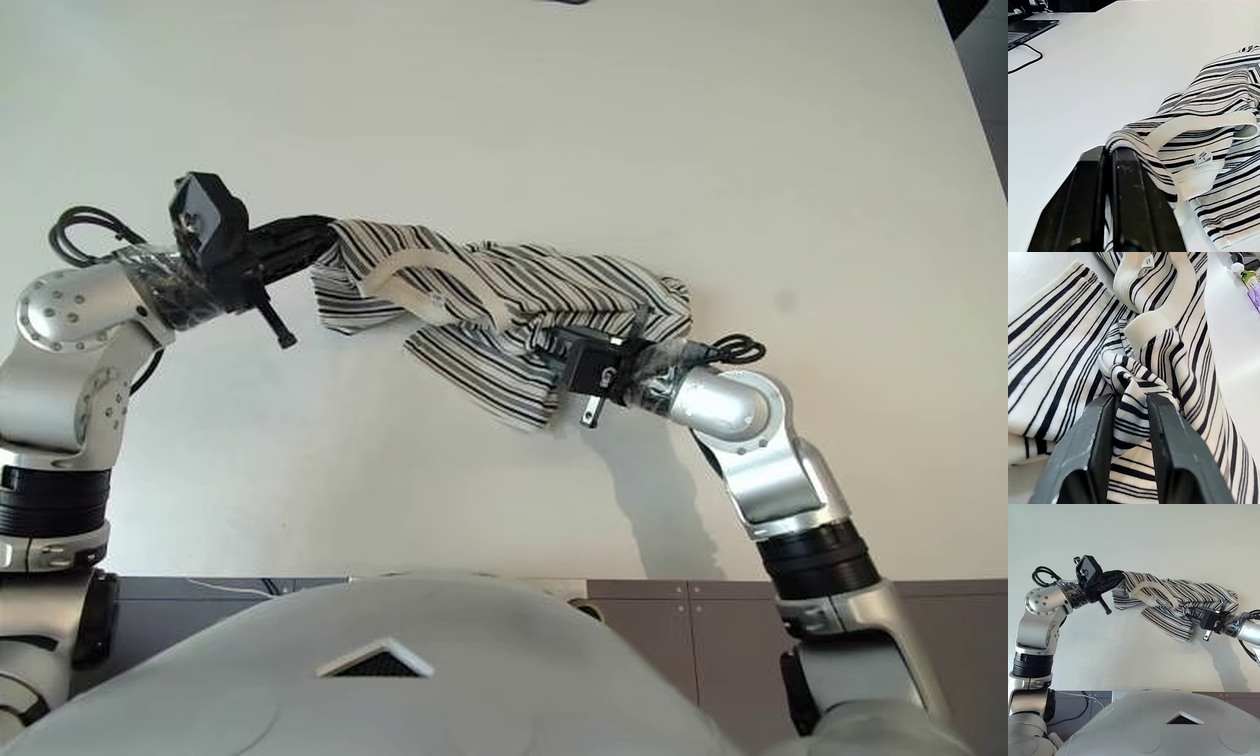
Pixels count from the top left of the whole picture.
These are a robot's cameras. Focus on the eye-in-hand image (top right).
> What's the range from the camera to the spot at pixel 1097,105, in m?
I'd estimate 0.34 m.
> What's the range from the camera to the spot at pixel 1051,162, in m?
I'd estimate 0.25 m.
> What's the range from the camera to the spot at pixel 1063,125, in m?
I'd estimate 0.30 m.
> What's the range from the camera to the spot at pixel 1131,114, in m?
I'd estimate 0.31 m.
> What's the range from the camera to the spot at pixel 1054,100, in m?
I'd estimate 0.36 m.
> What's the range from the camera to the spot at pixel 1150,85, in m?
I'd estimate 0.37 m.
